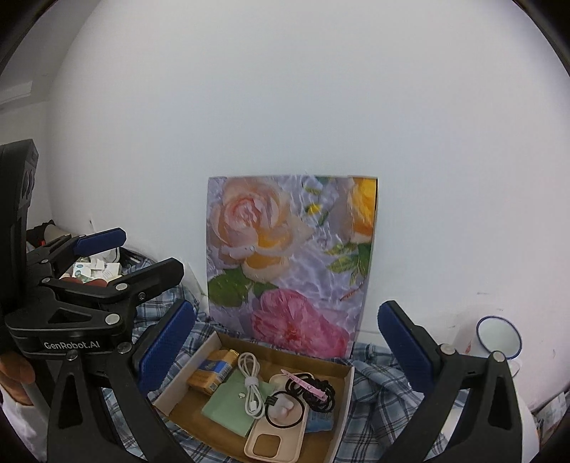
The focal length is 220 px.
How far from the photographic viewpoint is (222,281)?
0.398 meters

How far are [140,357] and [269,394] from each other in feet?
0.860

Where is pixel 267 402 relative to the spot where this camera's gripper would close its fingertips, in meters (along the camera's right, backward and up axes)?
(-0.023, -0.096, -0.178)

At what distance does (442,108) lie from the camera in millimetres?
211

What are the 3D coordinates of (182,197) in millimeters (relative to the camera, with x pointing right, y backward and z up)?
(-224, -440, 88)

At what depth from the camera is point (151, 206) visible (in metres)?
0.493

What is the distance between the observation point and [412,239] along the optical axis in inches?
11.74

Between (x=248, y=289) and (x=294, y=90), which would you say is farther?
(x=248, y=289)

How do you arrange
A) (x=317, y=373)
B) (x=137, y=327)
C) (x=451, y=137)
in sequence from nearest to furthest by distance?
(x=451, y=137) → (x=317, y=373) → (x=137, y=327)

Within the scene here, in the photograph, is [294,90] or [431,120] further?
[294,90]

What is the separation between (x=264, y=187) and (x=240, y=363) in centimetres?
27.7

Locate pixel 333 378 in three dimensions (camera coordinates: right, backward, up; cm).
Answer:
(7.7, -28.3, -21.9)

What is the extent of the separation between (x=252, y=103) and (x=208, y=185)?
0.171 meters

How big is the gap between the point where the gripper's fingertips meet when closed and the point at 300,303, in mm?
217

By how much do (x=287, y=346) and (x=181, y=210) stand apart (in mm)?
359

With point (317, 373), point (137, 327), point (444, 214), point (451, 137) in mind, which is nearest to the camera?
point (451, 137)

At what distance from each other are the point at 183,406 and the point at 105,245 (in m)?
0.259

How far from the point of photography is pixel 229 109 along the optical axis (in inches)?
13.11

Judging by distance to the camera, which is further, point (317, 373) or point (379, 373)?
point (317, 373)

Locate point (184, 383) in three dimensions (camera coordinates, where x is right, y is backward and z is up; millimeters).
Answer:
(-153, -256, -225)

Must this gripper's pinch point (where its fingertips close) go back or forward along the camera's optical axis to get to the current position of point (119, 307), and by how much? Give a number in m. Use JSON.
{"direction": "back", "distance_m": 0.052}

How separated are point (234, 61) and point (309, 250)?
36.1 cm

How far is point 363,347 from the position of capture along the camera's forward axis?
0.321 m

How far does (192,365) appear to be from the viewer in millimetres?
279

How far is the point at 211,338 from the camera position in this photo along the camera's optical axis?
328 mm

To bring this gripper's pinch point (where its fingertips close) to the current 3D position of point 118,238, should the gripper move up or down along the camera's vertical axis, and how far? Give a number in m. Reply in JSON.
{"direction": "up", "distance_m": 0.035}

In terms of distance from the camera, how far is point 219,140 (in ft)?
1.186
